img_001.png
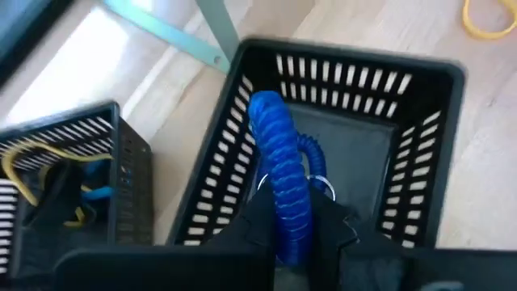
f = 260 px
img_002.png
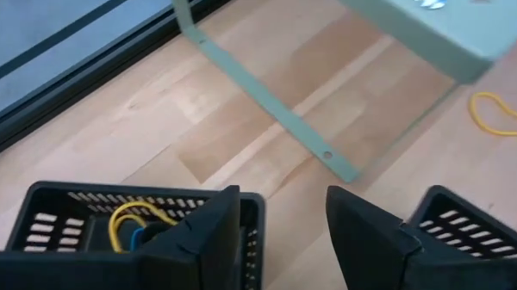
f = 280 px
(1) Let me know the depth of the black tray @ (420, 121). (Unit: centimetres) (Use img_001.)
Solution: approx. 13.9 centimeters
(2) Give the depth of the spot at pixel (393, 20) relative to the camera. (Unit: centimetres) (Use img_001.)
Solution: approx. 18.9 centimeters
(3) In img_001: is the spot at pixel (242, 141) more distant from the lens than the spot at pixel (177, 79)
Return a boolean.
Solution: false
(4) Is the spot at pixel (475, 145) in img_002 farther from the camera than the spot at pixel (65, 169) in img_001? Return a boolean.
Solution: true
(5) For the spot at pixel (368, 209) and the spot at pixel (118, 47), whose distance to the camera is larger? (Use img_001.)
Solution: the spot at pixel (118, 47)
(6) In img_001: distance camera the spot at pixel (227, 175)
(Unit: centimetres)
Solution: approx. 15.7 centimeters
